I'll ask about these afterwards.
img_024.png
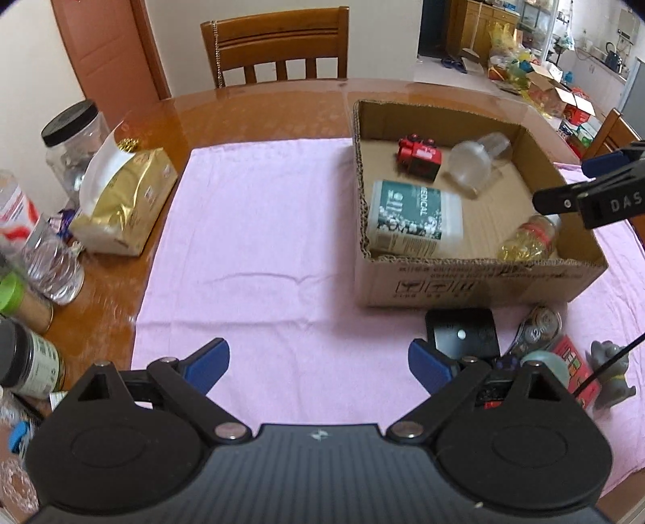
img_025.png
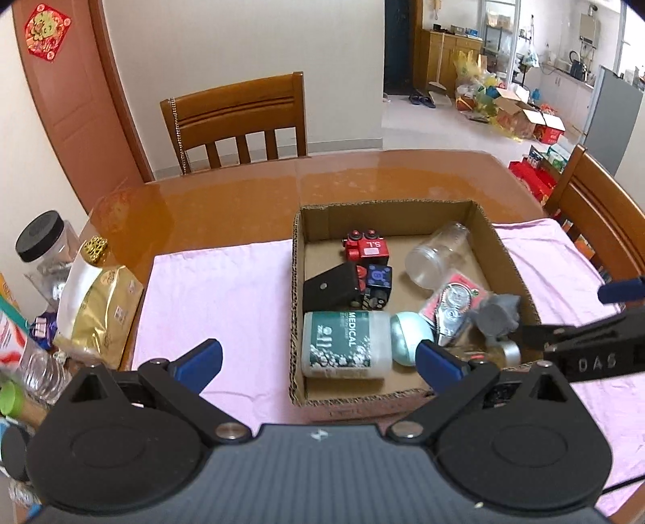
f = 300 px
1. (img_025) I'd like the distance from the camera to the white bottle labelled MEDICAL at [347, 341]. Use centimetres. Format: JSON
{"result_cm": 26.6}
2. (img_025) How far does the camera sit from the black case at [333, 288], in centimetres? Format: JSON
{"result_cm": 32.3}
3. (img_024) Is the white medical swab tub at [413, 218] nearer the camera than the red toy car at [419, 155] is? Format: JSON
{"result": true}
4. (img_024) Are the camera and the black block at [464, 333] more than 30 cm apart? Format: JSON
{"result": false}
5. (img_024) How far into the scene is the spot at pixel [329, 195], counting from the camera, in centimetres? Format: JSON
{"result_cm": 33.2}
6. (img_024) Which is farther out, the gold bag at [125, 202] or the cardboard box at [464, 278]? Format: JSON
{"result": "gold bag"}
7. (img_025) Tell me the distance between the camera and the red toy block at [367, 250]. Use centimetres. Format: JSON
{"result_cm": 35.9}
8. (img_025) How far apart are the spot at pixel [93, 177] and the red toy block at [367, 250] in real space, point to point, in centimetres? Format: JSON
{"result_cm": 169.7}
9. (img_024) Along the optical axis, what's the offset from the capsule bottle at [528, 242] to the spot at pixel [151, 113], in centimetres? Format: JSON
{"result_cm": 26.8}
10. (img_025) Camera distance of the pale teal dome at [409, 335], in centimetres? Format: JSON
{"result_cm": 28.7}
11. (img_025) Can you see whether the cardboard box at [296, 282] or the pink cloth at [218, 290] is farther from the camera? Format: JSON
{"result": "pink cloth"}
